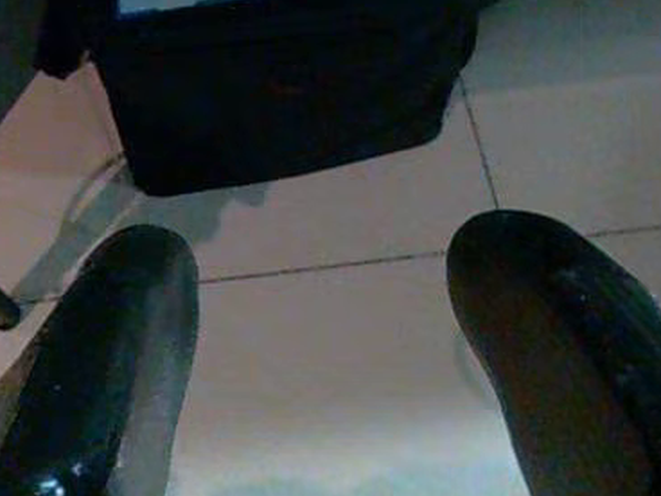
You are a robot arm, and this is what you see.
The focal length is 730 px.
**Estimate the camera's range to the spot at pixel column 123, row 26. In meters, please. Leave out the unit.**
0.551

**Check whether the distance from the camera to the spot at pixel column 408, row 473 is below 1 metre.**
yes

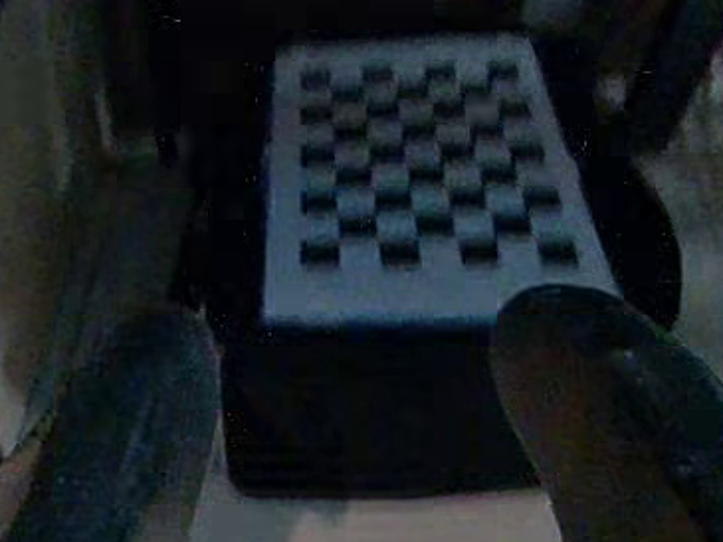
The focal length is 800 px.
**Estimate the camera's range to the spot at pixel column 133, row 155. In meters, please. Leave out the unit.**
1.070

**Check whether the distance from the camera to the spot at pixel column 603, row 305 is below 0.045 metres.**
no

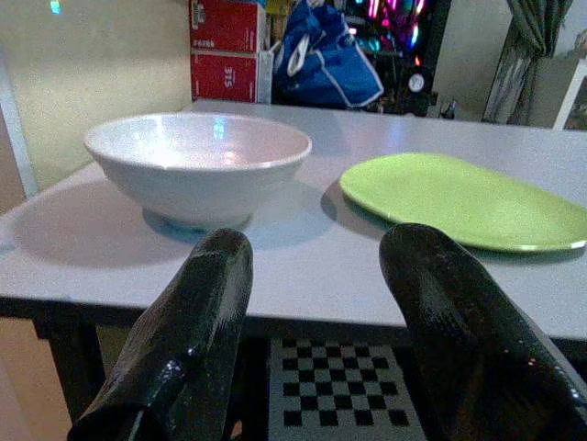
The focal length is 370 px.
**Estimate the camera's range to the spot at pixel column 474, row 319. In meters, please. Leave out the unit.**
0.063

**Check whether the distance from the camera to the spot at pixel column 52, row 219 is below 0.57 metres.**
yes

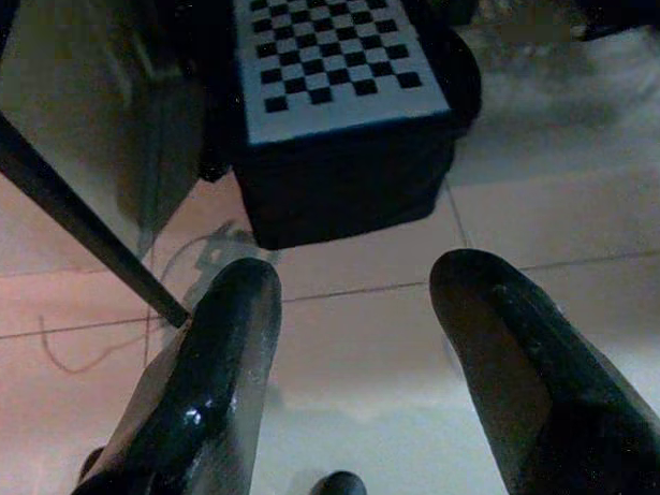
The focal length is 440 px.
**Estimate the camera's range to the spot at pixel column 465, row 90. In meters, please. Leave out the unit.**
0.617

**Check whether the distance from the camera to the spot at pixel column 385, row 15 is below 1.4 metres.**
yes

